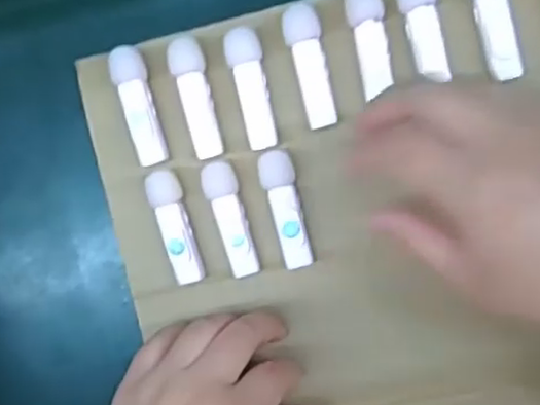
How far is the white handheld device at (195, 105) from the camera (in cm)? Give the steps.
Opposite edges: (180, 36), (211, 158)
Real span ~ 6.9 cm
Apparent span = sqrt((211 - 180)**2 + (158 - 36)**2) = 126 px
Focal length ~ 670 px
Depth = focal length * real span / apparent span = 670 * 6.9 / 126 = 36.7 cm
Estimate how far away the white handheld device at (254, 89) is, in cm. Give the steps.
Opposite edges: (236, 27), (267, 148)
Real span ~ 6.8 cm
Apparent span = sqrt((267 - 236)**2 + (148 - 27)**2) = 125 px
Depth = focal length * real span / apparent span = 670 * 6.8 / 125 = 36.4 cm
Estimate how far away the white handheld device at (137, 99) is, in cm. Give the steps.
Opposite edges: (120, 47), (158, 164)
Real span ~ 6.8 cm
Apparent span = sqrt((158 - 120)**2 + (164 - 47)**2) = 123 px
Depth = focal length * real span / apparent span = 670 * 6.8 / 123 = 37.0 cm
